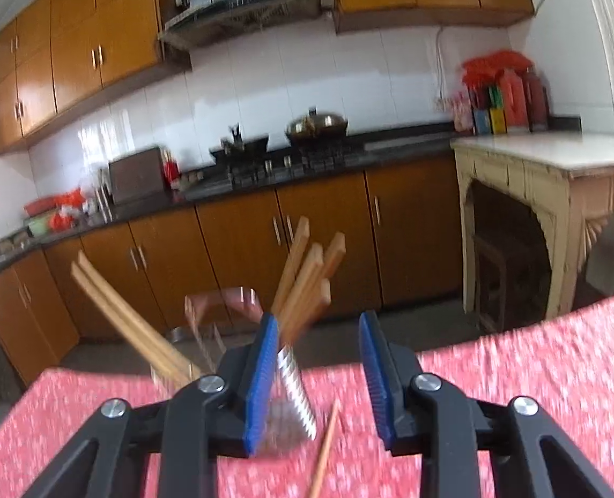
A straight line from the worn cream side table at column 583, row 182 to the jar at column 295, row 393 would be 66.8 centimeters long.
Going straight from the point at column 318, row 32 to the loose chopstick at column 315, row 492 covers 193.5 centimeters.
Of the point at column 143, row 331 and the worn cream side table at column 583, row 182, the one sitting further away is the worn cream side table at column 583, row 182.
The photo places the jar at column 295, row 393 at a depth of 28.7 centimeters.
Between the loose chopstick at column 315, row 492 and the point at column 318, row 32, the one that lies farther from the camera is the point at column 318, row 32.
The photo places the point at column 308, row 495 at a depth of 24.6 centimeters.
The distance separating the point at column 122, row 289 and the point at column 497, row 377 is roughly 170.8 centimeters.
